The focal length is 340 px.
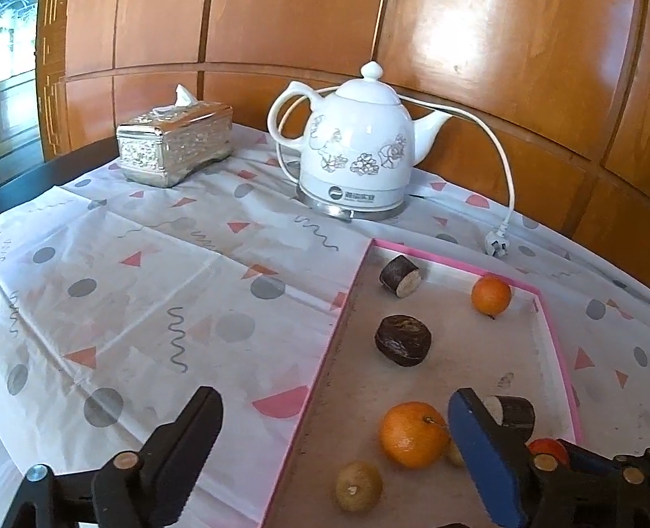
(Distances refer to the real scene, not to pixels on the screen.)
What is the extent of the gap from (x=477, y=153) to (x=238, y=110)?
1.525 ft

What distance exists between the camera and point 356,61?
1.627 feet

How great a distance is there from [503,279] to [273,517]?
11.63 inches

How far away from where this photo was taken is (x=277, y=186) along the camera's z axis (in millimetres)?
479

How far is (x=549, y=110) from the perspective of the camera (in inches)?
15.52

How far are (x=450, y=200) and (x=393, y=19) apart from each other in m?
0.311

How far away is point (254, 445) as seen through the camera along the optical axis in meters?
0.178

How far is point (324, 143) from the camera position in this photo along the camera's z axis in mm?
393

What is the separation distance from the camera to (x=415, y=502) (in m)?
0.154

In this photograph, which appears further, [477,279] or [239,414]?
[477,279]

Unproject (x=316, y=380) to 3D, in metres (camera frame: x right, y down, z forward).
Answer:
(-0.005, 0.067, 0.190)

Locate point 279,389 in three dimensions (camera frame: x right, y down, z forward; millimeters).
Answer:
(-31, 83, 215)

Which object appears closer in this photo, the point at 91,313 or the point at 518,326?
the point at 91,313

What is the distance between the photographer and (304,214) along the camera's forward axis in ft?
1.341

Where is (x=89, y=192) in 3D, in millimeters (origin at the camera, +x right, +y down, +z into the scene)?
(-364, -119, 428)

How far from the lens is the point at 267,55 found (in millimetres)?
551

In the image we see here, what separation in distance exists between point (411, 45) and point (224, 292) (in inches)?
18.08

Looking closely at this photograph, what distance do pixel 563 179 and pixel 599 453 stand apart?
0.414 meters

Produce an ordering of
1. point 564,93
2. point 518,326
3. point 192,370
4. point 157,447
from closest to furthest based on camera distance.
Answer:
point 157,447 < point 192,370 < point 518,326 < point 564,93

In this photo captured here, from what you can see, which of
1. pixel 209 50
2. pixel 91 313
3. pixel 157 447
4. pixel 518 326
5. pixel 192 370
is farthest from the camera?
pixel 209 50

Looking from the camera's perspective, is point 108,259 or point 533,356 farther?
point 108,259

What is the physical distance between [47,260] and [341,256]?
33.4 centimetres

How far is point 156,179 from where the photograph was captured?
450mm
